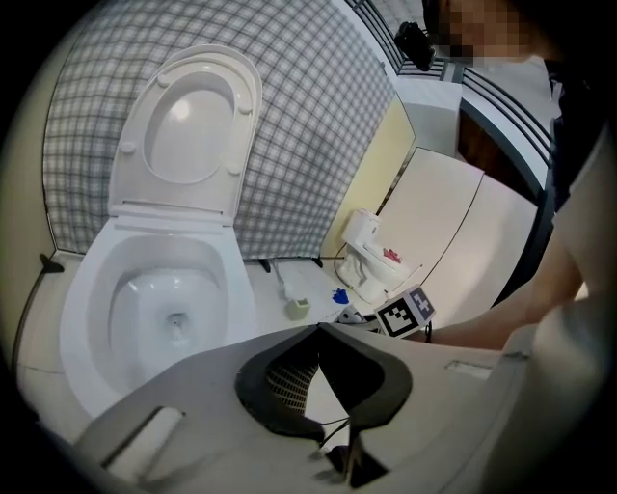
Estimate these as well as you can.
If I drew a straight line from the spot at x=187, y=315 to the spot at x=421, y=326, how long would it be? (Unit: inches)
around 22.2 inches
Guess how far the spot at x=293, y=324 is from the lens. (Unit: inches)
around 27.4 inches
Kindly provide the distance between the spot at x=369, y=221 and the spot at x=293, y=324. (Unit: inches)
around 37.0 inches
